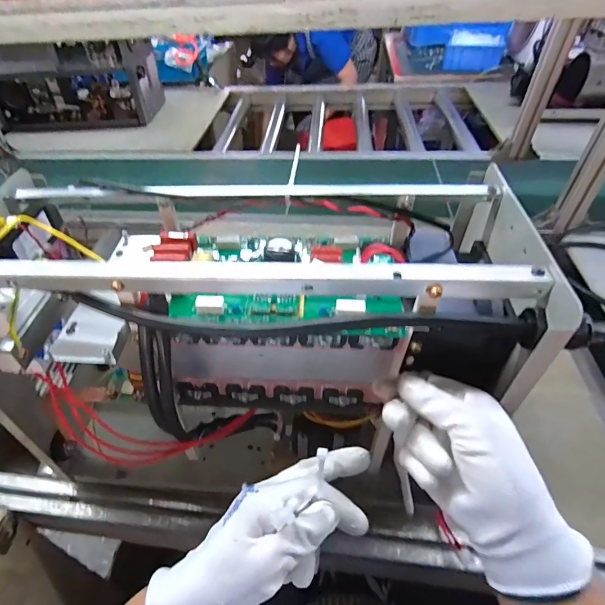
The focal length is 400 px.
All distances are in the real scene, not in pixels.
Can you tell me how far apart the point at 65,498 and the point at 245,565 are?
34.4 cm

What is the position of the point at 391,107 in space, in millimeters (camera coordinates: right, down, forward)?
(330, -743, 1636)

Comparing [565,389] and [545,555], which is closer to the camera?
[545,555]

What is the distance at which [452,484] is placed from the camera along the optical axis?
0.274 metres

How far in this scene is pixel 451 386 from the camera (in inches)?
11.75

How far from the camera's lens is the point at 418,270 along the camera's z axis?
27.5cm

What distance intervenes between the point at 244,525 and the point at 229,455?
0.770 feet

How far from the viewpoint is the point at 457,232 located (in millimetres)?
428

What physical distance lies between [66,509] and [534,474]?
488mm

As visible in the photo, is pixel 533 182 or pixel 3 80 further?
pixel 3 80

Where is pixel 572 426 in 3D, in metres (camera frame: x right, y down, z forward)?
(0.346, 0.166, 0.537)

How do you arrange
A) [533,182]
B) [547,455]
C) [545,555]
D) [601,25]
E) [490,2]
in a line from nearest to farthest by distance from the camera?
1. [545,555]
2. [547,455]
3. [490,2]
4. [533,182]
5. [601,25]

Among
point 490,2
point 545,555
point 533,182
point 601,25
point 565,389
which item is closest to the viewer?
point 545,555

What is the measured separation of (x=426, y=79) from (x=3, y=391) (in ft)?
6.073

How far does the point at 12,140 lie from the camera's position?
51.41 inches

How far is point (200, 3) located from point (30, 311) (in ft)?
2.057

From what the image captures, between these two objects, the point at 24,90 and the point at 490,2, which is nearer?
the point at 490,2

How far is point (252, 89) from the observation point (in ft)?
5.481

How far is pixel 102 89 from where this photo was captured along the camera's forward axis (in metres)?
1.423

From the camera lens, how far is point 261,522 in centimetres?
25.3

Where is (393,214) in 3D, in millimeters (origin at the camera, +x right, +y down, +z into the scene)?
(77, -75, 362)

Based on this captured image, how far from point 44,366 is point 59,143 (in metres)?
1.344

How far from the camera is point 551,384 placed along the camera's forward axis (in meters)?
0.579
